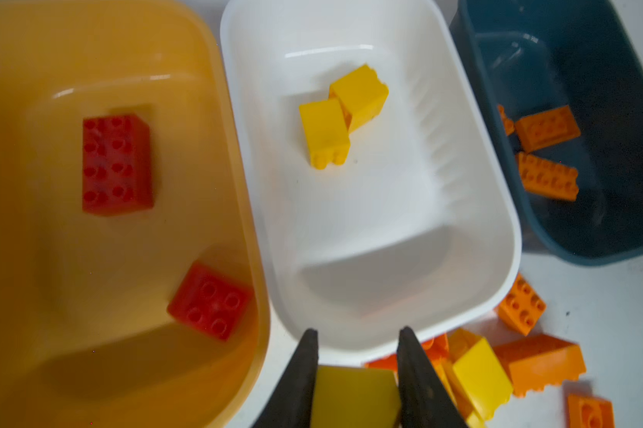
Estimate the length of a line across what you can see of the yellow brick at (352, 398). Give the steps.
Actual size ≈ 2.6 cm
Edge pixels: (314, 396), (400, 401)
Size in the image = √((400 − 314)² + (401 − 396)²) = 86 px
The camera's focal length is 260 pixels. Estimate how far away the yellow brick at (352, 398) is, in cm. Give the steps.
Distance = focal length × actual size / size in the image = 260 × 2.6 / 86 = 7.9 cm
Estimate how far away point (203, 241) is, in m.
0.19
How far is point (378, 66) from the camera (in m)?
0.25
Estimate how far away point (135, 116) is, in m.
0.19
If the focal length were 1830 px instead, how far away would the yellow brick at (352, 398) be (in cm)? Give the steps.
Distance = focal length × actual size / size in the image = 1830 × 2.6 / 86 = 55.3 cm
